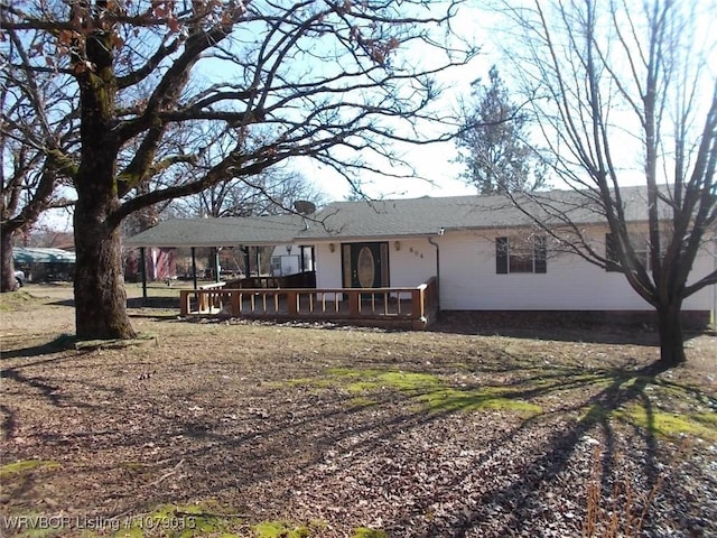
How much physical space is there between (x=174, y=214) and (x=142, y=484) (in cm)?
4584

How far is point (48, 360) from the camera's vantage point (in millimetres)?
7738

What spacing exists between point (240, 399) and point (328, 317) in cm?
939

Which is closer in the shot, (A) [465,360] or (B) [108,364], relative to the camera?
(B) [108,364]

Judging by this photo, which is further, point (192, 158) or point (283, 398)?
point (192, 158)

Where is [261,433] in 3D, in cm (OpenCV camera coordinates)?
(-84, 142, 477)

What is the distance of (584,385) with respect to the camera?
25.3 ft

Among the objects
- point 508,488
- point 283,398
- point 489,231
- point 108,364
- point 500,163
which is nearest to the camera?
point 508,488

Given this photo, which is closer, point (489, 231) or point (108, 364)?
point (108, 364)

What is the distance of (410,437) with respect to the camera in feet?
15.6

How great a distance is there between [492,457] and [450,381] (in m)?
2.90

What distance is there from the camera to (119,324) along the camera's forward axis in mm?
8664

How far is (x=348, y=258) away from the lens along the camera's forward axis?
19281mm

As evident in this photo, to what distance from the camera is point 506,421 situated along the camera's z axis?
210 inches

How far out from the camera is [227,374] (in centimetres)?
705

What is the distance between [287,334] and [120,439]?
716 cm

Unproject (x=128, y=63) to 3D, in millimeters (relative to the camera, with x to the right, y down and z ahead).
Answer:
(-3694, -3298, 8828)

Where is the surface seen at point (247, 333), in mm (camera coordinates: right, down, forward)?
(-2347, 1356, 11586)

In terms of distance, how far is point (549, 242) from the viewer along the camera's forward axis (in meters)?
13.6

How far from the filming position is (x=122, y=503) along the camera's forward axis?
11.1 ft

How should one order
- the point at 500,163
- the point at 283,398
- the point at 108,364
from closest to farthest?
the point at 283,398, the point at 108,364, the point at 500,163

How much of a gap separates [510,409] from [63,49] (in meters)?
5.21

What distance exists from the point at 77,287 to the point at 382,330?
24.4ft
